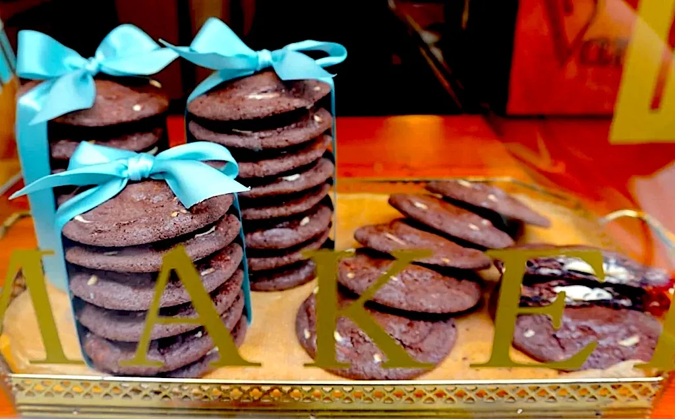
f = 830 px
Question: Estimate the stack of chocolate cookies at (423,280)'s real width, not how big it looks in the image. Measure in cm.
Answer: Close to 7.7 centimeters.

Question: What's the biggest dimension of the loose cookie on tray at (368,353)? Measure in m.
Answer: Roughly 0.086 meters.

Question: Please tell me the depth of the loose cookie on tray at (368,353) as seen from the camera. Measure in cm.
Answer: 44.8 centimeters or so.

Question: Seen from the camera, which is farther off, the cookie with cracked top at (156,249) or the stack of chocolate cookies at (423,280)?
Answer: Farther: the stack of chocolate cookies

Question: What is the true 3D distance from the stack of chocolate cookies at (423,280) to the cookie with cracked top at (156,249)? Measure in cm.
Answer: That's roughly 15.4 centimeters.

